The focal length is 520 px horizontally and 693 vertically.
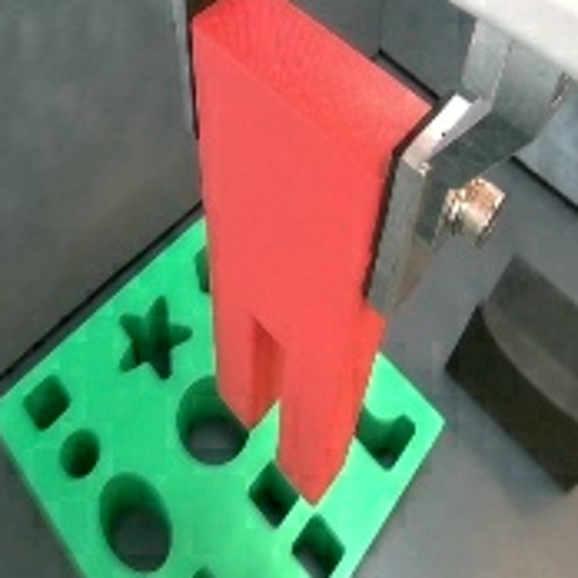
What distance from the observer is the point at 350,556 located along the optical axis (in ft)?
1.091

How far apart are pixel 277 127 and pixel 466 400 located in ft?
1.210

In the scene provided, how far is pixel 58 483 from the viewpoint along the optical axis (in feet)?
1.081

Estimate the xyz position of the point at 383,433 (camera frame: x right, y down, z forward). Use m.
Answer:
(0.070, 0.081, 0.392)

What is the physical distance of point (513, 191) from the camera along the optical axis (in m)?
0.579

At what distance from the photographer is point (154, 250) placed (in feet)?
1.611

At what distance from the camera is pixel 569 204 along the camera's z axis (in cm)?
57.8

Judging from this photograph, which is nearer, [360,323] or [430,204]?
[430,204]

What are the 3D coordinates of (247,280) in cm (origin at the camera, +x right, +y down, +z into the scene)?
(-1.5, -0.2, 18.3)

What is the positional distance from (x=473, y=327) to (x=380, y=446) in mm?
103

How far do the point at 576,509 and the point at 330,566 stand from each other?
203mm

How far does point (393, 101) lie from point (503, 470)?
362mm

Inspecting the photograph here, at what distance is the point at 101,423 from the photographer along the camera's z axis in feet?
1.154

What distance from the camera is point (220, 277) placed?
7.72 inches

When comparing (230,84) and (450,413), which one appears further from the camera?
(450,413)

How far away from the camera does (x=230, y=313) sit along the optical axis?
0.206m

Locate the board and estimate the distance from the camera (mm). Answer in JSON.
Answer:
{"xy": [81, 396], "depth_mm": 358}

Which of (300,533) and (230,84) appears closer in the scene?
(230,84)
